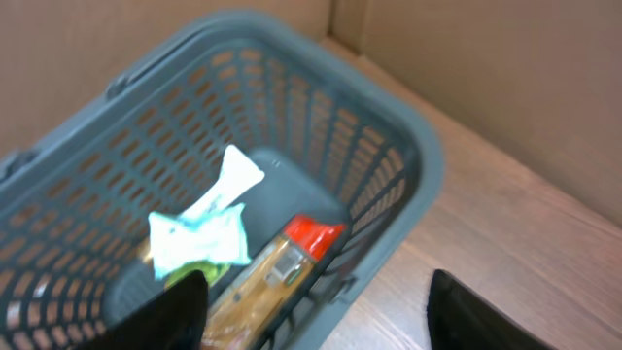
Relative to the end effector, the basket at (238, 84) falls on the left.
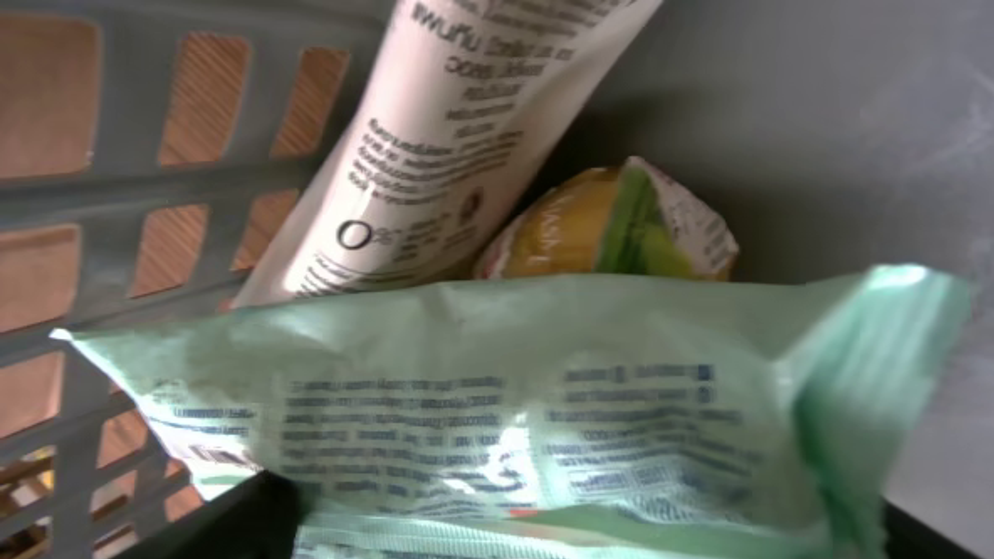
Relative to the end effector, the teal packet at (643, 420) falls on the right.
